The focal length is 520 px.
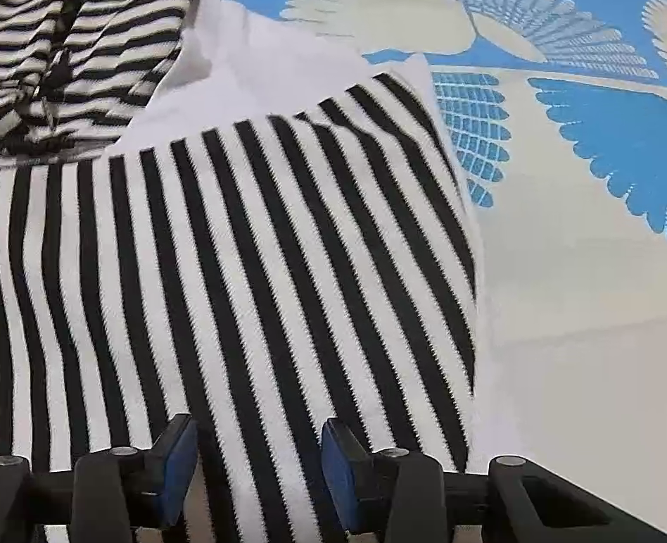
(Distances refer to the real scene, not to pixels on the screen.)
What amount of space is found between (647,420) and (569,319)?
56 mm

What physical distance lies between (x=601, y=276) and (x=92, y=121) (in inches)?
10.60

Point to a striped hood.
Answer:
(53, 37)

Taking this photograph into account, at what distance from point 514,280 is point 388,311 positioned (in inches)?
2.49

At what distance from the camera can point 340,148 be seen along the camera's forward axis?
23.1 cm

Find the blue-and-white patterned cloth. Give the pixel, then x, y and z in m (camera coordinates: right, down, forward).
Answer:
(617, 170), at (0.159, -0.057, 0.260)

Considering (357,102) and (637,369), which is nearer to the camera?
(637,369)

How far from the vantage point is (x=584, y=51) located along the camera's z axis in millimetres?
319

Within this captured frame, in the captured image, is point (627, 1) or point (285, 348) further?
point (627, 1)

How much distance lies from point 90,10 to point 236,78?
0.126 meters

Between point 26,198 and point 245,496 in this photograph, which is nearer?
point 245,496

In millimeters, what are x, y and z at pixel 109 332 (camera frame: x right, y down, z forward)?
(-86, 23, 190)

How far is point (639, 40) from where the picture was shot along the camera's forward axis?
0.342 meters

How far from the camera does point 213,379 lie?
0.599 feet

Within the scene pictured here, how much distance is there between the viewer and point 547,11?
34.4 centimetres

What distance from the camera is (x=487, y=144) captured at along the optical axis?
26.2 centimetres

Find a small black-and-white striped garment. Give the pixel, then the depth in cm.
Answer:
(124,254), 20.5 cm

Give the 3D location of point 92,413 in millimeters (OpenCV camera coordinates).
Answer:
(-88, 52, 175)

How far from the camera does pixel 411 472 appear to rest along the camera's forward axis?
90mm

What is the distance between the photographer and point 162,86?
0.270 m
